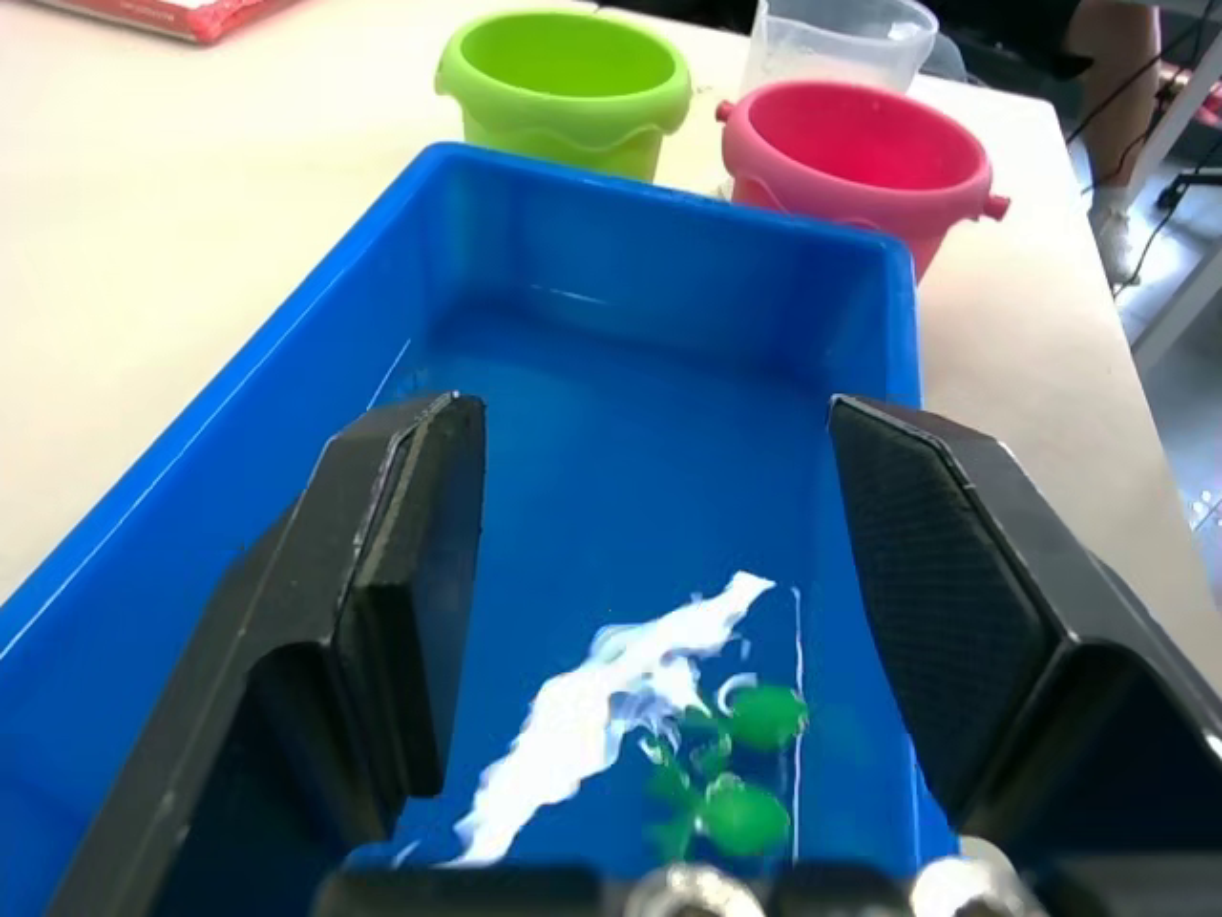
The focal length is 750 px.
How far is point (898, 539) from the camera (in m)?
0.076
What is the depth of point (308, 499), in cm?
6.4
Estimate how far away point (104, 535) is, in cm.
15.6
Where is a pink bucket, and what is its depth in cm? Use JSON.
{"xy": [867, 157], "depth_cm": 37.9}
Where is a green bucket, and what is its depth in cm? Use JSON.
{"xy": [600, 109], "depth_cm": 32.1}
